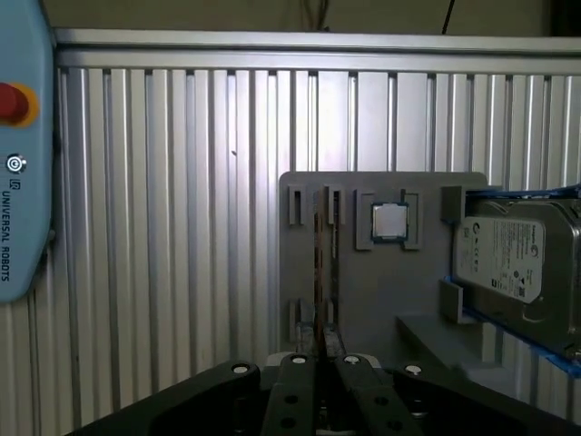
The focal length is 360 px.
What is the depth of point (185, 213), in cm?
35.2
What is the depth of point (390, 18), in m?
0.973
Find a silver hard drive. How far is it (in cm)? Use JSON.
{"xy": [516, 263], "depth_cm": 26.2}
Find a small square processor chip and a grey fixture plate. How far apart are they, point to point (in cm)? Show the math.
Small square processor chip: at (389, 222), depth: about 34.0 cm
Grey fixture plate: at (362, 300), depth: about 35.6 cm
Offset in the image plane: about 8.1 cm
Depth offset = 35.6 - 34.0 = 1.6 cm
Straight-line distance = sqrt(offset in the image plane^2 + depth offset^2) = sqrt(8.1^2 + 1.6^2) = 8.3 cm
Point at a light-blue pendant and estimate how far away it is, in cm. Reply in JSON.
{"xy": [24, 164], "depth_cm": 30.8}
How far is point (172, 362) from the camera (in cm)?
36.1
